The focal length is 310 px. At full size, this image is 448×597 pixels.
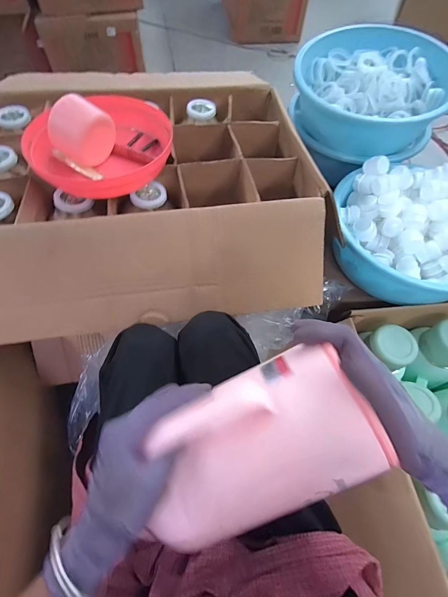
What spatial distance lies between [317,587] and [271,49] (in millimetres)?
2222

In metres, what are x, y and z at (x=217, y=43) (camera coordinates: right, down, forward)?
(-0.041, -1.487, 1.802)

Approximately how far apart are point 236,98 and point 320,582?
2.638 ft

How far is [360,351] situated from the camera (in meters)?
0.265

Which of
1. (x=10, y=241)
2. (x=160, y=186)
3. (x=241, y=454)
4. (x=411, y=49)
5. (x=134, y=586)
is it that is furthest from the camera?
(x=411, y=49)

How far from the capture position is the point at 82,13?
1.164 m

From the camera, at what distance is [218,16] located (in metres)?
1.988

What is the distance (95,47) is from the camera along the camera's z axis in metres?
1.239

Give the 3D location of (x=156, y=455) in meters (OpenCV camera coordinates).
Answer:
(-0.054, 0.125, 0.241)

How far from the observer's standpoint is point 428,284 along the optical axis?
577mm

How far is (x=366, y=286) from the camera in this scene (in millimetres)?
653

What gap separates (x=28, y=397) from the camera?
622mm

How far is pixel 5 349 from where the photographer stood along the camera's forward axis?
59.9 cm

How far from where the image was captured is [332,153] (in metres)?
0.806

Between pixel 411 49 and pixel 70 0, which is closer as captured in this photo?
pixel 411 49

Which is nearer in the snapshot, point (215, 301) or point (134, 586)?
point (134, 586)

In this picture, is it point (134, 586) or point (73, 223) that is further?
point (73, 223)

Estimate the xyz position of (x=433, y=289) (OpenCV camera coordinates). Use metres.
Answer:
(0.385, -0.016, 0.574)

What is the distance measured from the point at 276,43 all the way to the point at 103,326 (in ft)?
6.762

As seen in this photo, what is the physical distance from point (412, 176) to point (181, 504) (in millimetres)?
748

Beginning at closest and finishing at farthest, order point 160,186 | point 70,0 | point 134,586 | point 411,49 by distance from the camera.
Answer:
point 134,586 → point 160,186 → point 411,49 → point 70,0

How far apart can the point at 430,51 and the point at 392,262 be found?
0.501 metres

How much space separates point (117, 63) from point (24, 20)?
371mm
